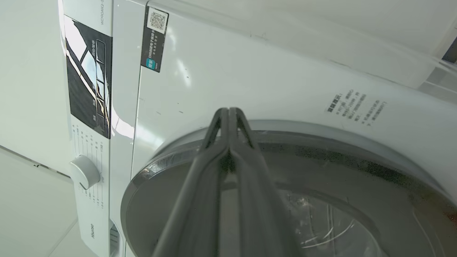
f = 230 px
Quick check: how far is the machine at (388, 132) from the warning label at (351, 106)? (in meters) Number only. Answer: 0.049
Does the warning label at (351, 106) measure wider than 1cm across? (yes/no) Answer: yes
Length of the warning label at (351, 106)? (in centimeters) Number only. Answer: 4.7
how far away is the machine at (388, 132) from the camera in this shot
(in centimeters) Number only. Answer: 22.7
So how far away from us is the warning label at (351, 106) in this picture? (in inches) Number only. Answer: 8.8
